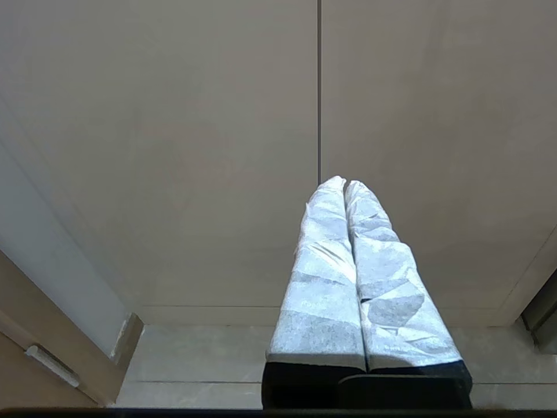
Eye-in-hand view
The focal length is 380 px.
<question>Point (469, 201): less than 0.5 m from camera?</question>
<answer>No.</answer>
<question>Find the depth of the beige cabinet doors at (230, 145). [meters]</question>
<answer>Close to 0.575 m.</answer>
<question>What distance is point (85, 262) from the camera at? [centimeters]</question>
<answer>Its depth is about 81.2 cm.</answer>
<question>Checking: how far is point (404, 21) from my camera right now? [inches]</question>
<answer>Estimated at 16.7 in.</answer>
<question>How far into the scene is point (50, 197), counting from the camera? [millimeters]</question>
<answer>Looks like 687 mm.</answer>
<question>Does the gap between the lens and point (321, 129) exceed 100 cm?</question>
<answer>No.</answer>
